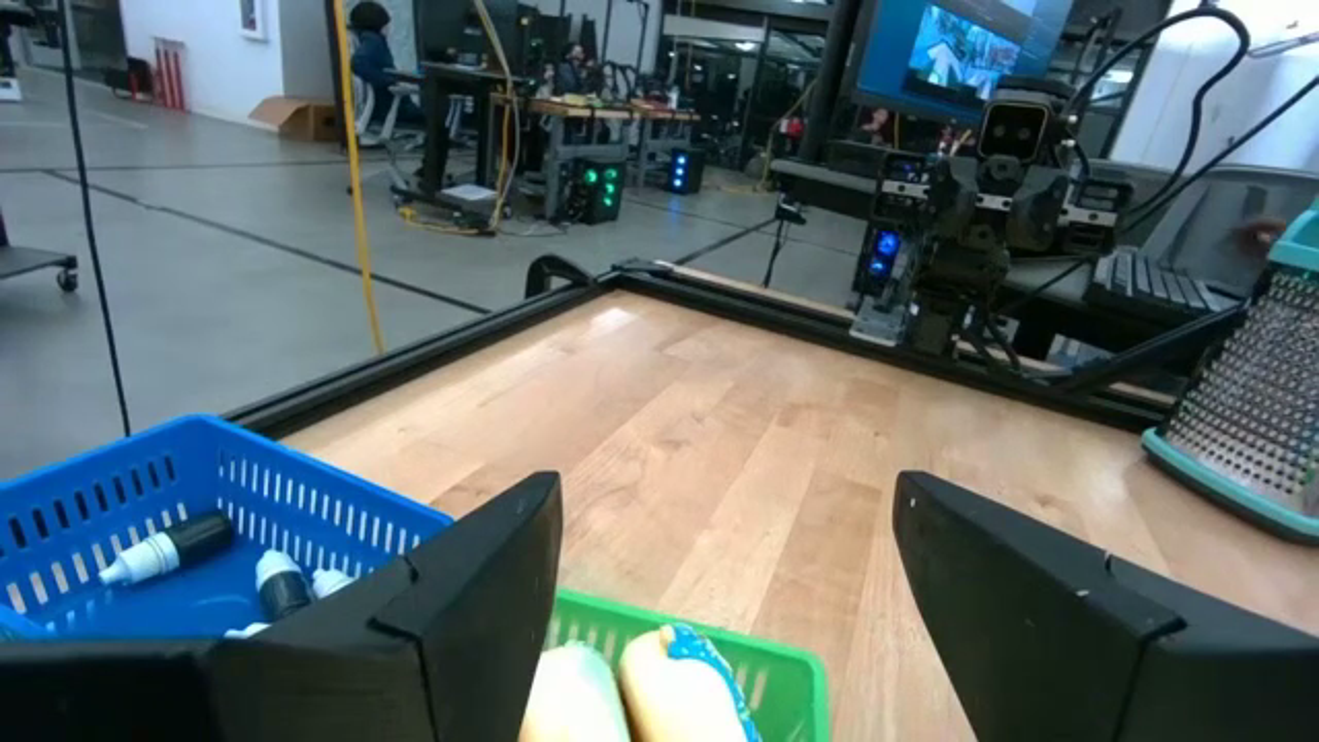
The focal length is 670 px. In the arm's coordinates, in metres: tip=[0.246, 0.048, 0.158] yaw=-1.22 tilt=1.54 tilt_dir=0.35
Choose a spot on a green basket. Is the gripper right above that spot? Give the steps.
Green basket: at (780, 670)
Going straight down, the gripper lands: below the picture
Gap right in the picture: about 0.052 m
Gap up in the picture: about 0.089 m
Picture right, in the arm's axes = (cos(yaw), sin(yaw)) = (cos(-1.22), sin(-1.22)) = (0.344, -0.939)
Picture up, in the arm's axes = (-sin(yaw), cos(yaw)) = (0.939, 0.344)
Move = gap right * picture right + gap up * picture up = 0.052 * (0.344, -0.939) + 0.089 * (0.939, 0.344) = (0.101, -0.018) m
Target = tip + move = (0.246, 0.048) + (0.101, -0.018) = (0.347, 0.030) m
Length of the move = sqrt(0.101^2 + (-0.018)^2) = 0.103 m
Lined up (within 0.02 m)? 0.103 >= 0.02, so no
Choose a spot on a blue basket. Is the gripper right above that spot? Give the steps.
Blue basket: at (190, 466)
Going straight down, the gripper lands: below the picture
Gap right in the picture: about -0.212 m
Gap up in the picture: about 0.174 m
Picture right, in the arm's axes = (cos(yaw), sin(yaw)) = (cos(-1.22), sin(-1.22)) = (0.344, -0.939)
Picture up, in the arm's axes = (-sin(yaw), cos(yaw)) = (0.939, 0.344)
Move = gap right * picture right + gap up * picture up = -0.212 * (0.344, -0.939) + 0.174 * (0.939, 0.344) = (0.090, 0.259) m
Target = tip + move = (0.246, 0.048) + (0.090, 0.259) = (0.336, 0.307) m
Length of the move = sqrt(0.090^2 + 0.259^2) = 0.274 m
Lined up (within 0.02 m)? 0.274 >= 0.02, so no
